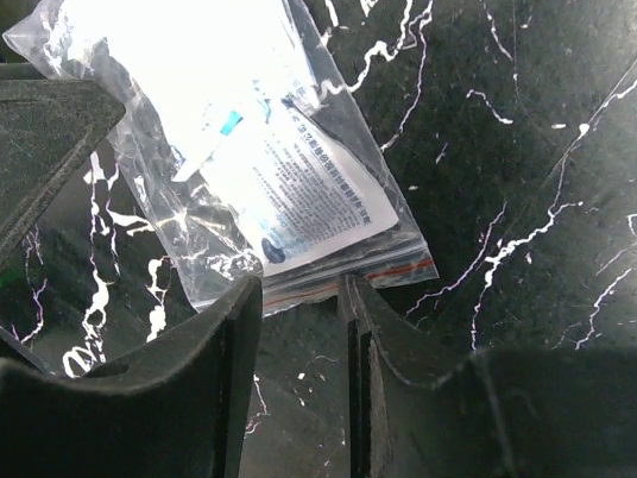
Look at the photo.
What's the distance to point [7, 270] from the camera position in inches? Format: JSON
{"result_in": 9.6}

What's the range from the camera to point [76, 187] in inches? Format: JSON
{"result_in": 7.7}

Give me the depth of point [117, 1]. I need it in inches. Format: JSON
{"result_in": 4.9}

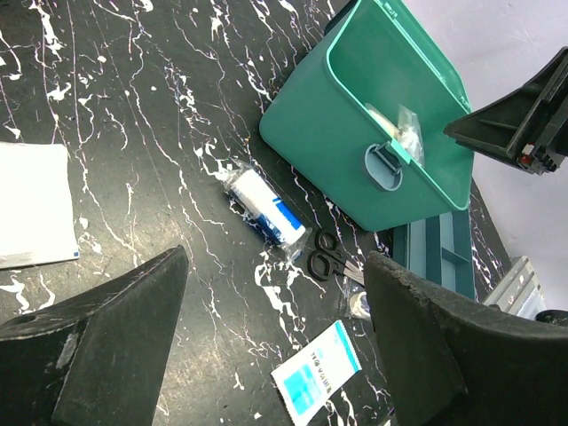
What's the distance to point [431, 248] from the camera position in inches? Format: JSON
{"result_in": 19.9}

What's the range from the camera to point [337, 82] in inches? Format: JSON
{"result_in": 11.4}

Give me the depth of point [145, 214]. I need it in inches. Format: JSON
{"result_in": 11.6}

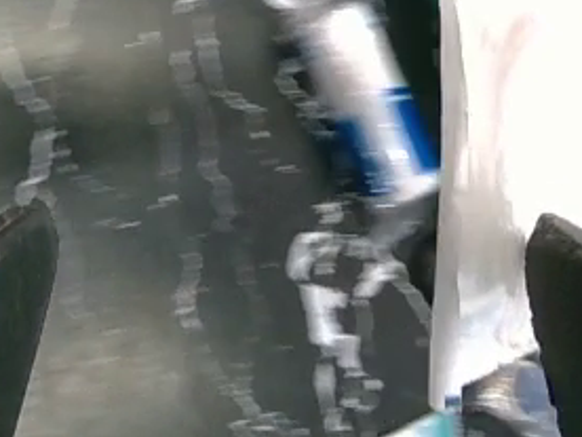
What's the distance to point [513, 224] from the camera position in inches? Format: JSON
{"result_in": 5.8}

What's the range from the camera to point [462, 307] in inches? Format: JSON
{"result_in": 5.7}

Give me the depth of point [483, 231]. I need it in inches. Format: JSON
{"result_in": 5.7}

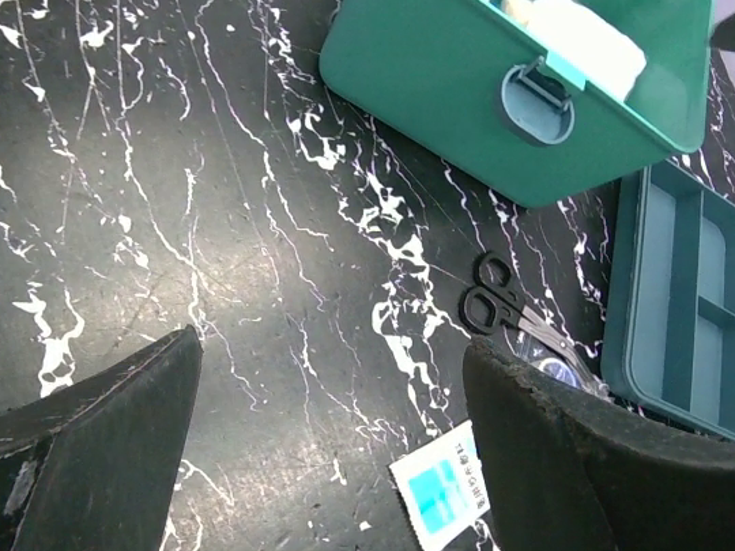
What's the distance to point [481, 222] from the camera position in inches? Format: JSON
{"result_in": 15.6}

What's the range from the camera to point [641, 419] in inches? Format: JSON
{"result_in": 3.5}

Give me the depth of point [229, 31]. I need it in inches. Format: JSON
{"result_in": 13.1}

